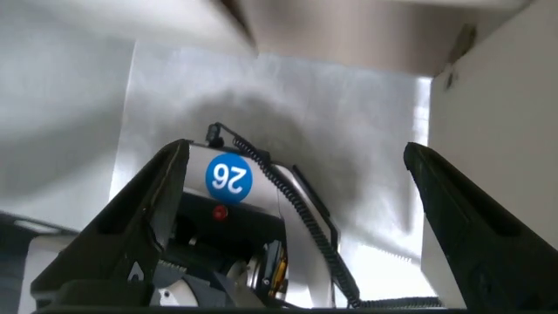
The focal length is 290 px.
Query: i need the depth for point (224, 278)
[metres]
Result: 0.460
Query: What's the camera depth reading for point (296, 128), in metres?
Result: 0.771
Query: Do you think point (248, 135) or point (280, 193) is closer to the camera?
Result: point (280, 193)
